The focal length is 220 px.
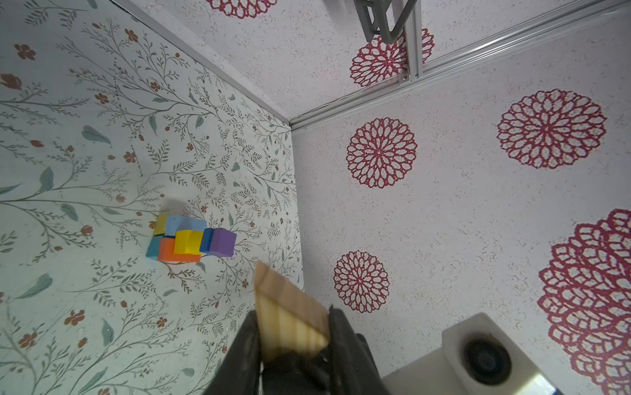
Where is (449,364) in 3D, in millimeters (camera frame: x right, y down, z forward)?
(88, 91, 127)

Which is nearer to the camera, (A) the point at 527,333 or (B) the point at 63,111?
(B) the point at 63,111

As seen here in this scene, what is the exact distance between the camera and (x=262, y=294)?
0.268 ft

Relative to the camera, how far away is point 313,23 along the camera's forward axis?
1.550ft

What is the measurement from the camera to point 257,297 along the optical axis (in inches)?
3.24

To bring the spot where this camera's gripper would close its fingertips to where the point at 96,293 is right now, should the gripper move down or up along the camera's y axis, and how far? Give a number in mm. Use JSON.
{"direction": "down", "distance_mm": 65}

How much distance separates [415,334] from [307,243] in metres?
0.39

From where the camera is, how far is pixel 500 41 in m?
0.52

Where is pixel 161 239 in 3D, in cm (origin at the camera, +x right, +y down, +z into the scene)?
(-19.6, 6.0, 32.1)

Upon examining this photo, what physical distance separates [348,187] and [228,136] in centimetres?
40.4

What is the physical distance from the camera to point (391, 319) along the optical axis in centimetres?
62.0

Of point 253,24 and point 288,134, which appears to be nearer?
point 253,24

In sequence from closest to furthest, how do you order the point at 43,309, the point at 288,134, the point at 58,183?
the point at 43,309, the point at 58,183, the point at 288,134

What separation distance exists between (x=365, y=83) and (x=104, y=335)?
30.05 inches

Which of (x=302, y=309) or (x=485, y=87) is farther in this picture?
(x=485, y=87)

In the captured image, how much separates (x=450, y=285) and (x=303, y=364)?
0.62m

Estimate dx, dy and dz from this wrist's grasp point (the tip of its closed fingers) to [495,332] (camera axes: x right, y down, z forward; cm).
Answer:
(10.5, 1.7, 2.2)

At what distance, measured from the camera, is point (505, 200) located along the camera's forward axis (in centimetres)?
51.0

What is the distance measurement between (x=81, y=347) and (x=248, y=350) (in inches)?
12.79

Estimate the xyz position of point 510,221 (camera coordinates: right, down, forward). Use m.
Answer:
(0.486, 0.056, 0.503)

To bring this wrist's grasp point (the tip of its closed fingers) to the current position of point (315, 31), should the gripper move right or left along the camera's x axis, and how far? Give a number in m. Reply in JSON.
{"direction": "right", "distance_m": 0.042}

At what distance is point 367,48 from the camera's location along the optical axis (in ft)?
1.78

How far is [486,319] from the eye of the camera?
12.2 centimetres

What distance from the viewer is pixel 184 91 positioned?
1.432 feet

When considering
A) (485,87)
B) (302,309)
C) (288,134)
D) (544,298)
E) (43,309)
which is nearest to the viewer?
(302,309)

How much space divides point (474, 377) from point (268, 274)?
0.12 meters

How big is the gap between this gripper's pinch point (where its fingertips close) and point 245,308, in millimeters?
443
